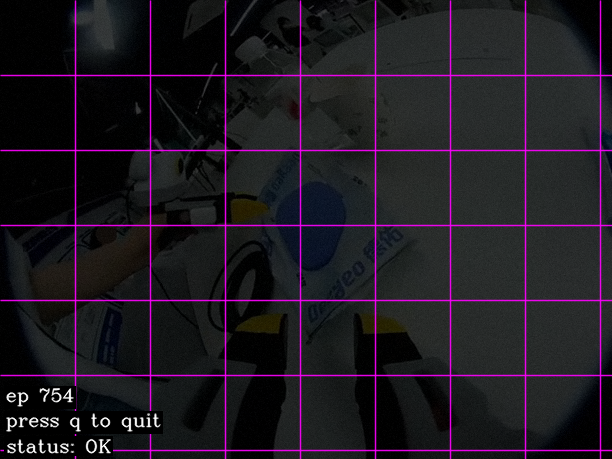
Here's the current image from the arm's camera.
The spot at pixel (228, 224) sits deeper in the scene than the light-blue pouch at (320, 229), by 19.5 centimeters.
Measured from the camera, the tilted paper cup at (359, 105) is 14.6 centimeters away.
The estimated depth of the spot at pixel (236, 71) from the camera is 392.7 centimeters.
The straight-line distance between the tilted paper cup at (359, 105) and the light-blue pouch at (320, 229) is 11.4 centimeters.
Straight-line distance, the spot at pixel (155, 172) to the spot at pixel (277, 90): 17.4 centimeters.
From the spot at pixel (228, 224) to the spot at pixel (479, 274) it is 39.3 centimeters.
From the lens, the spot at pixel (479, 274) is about 8.9 centimeters away.
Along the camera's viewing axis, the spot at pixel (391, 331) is 8.2 centimeters out.
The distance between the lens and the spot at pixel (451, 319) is 8.9 centimeters.
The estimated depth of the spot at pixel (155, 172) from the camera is 18.3 centimeters.
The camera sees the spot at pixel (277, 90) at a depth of 17.3 centimeters.
